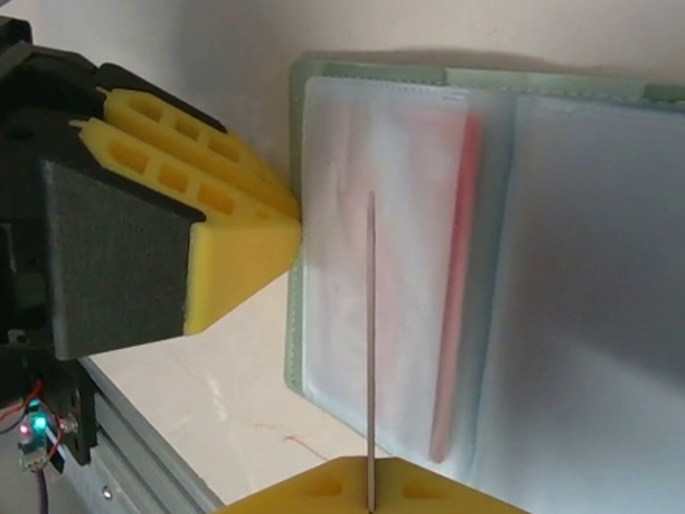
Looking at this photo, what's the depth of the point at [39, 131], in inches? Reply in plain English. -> The estimated depth of the point at [39, 131] from the camera is 5.6 in.
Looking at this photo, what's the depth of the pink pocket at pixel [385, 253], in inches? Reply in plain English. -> The estimated depth of the pink pocket at pixel [385, 253] from the camera is 6.2 in.
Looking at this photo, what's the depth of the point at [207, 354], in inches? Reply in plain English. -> The estimated depth of the point at [207, 354] from the camera is 10.2 in.
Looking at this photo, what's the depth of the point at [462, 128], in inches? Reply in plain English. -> The estimated depth of the point at [462, 128] from the camera is 5.4 in.
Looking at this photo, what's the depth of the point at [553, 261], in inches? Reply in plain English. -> The estimated depth of the point at [553, 261] from the camera is 5.0 in.
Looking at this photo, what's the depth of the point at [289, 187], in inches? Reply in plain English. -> The estimated depth of the point at [289, 187] from the camera is 7.5 in.
